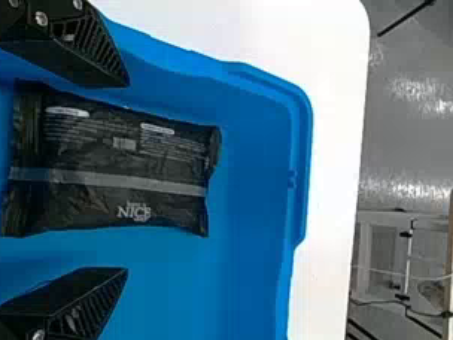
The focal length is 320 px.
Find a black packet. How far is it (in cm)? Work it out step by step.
Position in the image: (112, 166)
Edges: (12, 158), (209, 179)
Apparent size = sqrt((209 - 12)**2 + (179 - 158)**2) = 198 px
Actual size ~ 13.1 cm
Depth = focal length * actual size / apparent size = 320 * 13.1 / 198 = 21.2 cm
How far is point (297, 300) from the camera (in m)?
0.364
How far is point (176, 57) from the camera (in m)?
0.190
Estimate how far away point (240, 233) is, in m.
0.281
